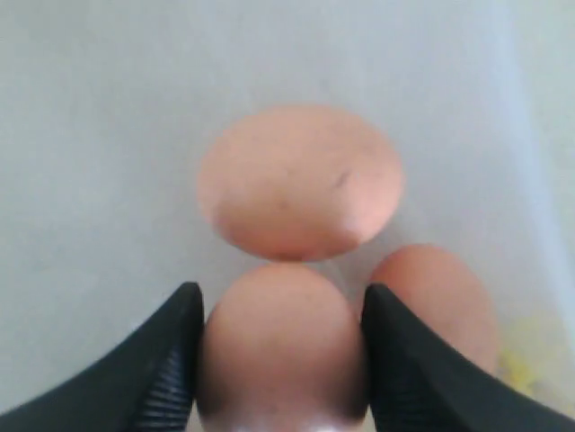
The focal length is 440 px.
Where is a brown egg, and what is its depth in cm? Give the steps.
Position in the image: (284, 364)
Edges: (201, 347), (363, 347)
Size in the image = 363 - 201 = 162 px
Physical size ~ 3.5 cm
Distance from the camera = focal length * physical size / size in the image = 440 * 3.5 / 162 = 9.5 cm
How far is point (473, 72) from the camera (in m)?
0.163
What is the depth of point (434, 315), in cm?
11.9
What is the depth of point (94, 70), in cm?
13.3
